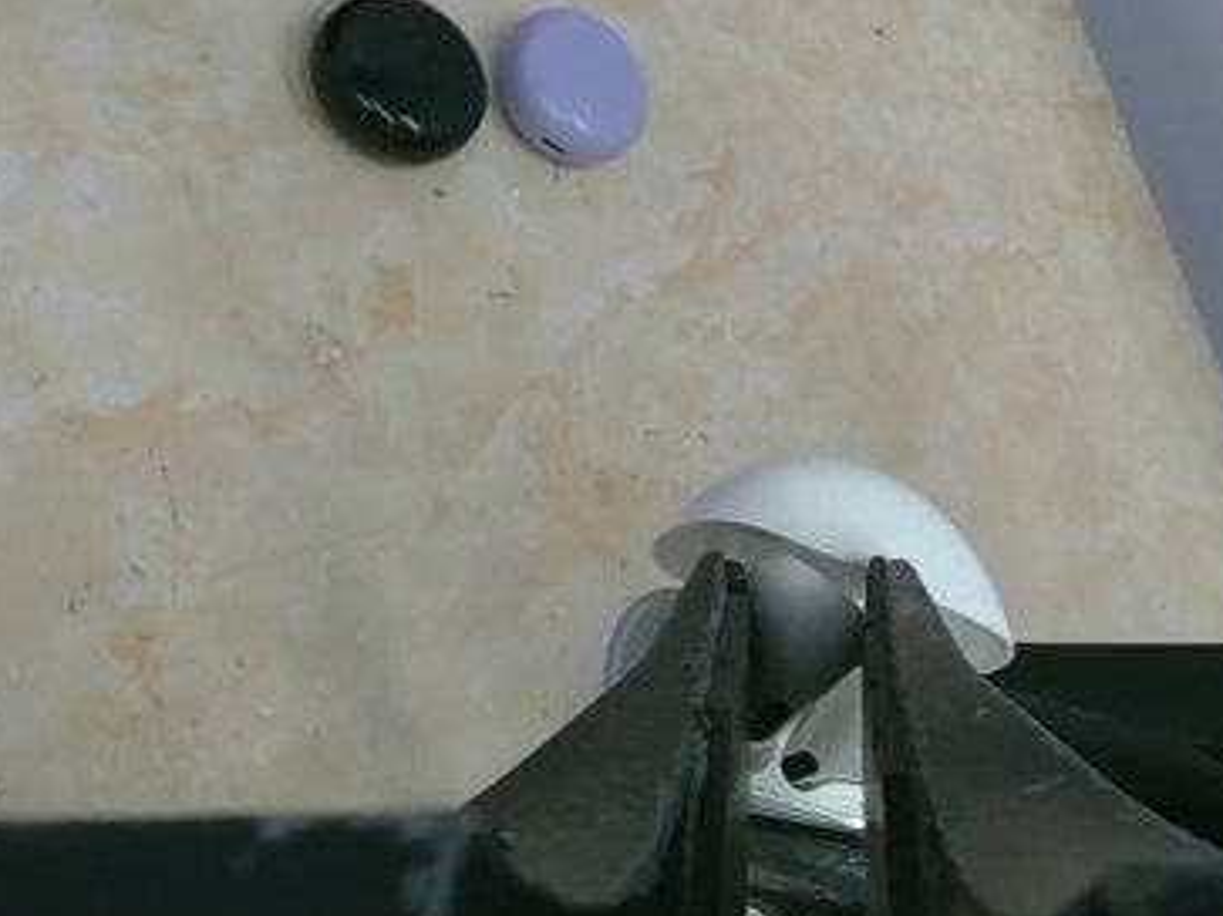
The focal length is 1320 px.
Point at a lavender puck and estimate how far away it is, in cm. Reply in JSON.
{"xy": [571, 85], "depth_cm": 39.5}
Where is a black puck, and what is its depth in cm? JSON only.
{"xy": [399, 75], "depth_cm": 35.5}
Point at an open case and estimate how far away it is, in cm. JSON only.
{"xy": [840, 513], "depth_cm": 15.1}
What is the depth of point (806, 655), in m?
0.143
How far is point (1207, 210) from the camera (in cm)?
69.1
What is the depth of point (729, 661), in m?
0.113
